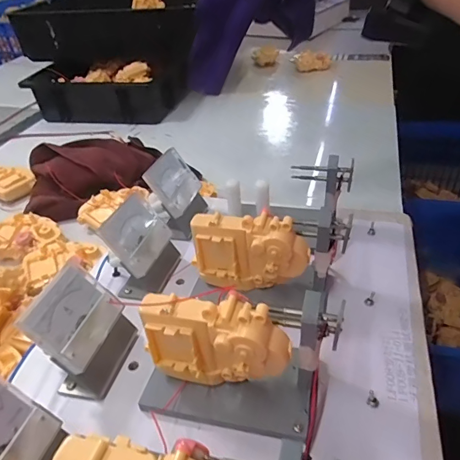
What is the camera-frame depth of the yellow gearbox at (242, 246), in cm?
34.6
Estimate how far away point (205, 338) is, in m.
0.26
